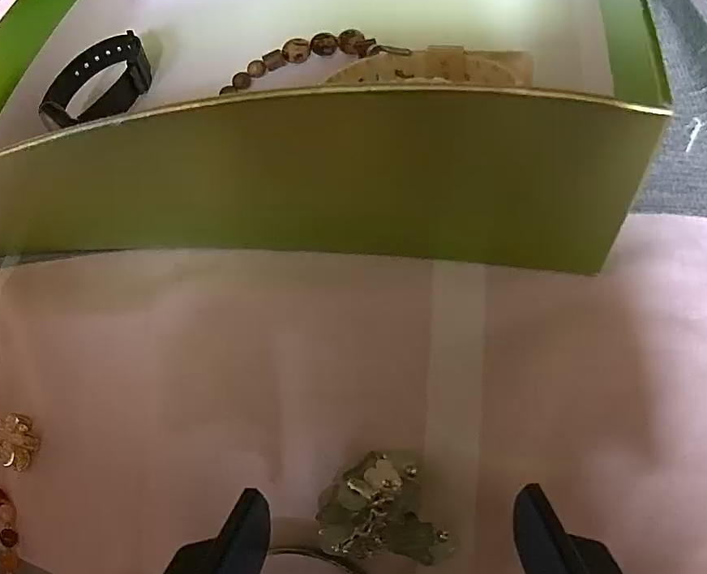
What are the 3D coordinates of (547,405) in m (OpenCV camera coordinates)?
(0.052, 0.031, 0.124)

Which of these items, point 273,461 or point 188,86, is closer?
point 273,461

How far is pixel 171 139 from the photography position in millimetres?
109

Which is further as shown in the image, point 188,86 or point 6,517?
point 188,86

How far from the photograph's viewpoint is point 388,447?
130 millimetres

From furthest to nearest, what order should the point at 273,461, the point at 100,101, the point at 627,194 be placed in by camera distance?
1. the point at 100,101
2. the point at 273,461
3. the point at 627,194

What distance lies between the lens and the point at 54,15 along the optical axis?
21.7 cm

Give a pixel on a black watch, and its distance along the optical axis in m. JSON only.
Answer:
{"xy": [100, 77], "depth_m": 0.239}

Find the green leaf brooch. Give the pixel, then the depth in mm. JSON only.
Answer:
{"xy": [383, 507], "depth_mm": 121}

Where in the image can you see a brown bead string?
(306,53)

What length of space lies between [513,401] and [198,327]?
10.1cm

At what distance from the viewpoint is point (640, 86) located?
3.44 inches

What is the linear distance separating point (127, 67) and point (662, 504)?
0.890ft

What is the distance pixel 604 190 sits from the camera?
9.8 centimetres

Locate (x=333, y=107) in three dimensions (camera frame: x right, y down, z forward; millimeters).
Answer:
(-4, -35, 93)

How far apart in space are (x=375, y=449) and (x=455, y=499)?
0.026 m

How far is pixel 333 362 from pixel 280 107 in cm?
7.6

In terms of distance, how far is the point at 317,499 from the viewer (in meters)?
0.128

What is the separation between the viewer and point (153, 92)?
218 millimetres

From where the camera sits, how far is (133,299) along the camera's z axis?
0.560 ft
